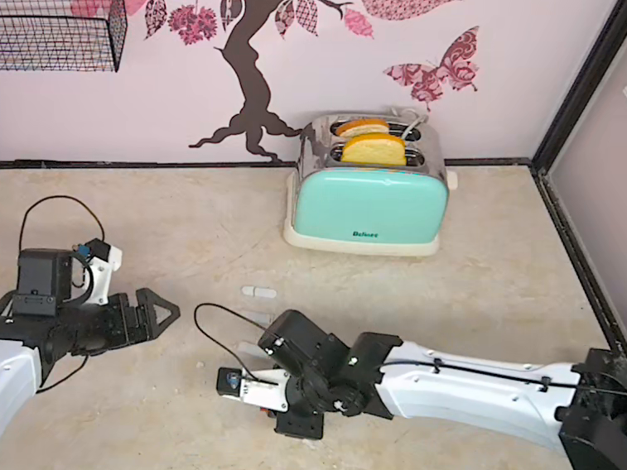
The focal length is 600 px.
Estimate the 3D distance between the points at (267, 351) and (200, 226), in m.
0.48
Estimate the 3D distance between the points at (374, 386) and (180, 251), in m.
0.56
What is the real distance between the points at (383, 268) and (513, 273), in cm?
22.9
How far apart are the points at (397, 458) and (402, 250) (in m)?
0.37
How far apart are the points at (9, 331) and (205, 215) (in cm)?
57.9
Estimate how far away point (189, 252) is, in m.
1.10
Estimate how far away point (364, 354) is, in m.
0.63
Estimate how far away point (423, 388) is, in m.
0.56
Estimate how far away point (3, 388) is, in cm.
54.4
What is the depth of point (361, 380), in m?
0.61
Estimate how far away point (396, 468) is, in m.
0.85
